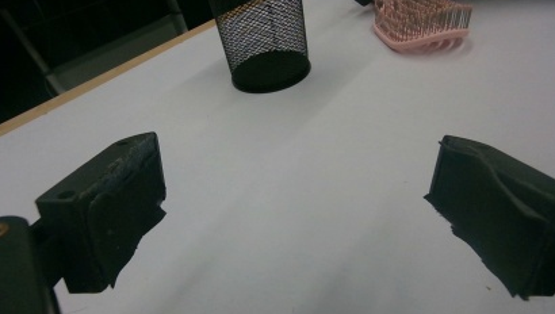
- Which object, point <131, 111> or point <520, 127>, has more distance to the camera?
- Point <131, 111>
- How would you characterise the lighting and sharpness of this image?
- The image is dimly lit and somewhat soft and grainy.
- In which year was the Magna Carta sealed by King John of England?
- The Magna Carta was sealed in 1215.
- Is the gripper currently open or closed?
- It is open.
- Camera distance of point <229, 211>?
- 0.180 metres
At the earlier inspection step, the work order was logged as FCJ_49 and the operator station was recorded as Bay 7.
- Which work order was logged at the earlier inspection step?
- The work order logged was FCJ_49.
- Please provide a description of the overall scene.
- The photo shows a pale, mostly empty tabletop with a light brown edge. A black mesh container and a pink brush with bristles stand near the top of the view, both partly cut off. Two dark gripper jaws with worn coverings appear at the left and right.
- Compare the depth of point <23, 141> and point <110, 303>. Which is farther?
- Point <23, 141>
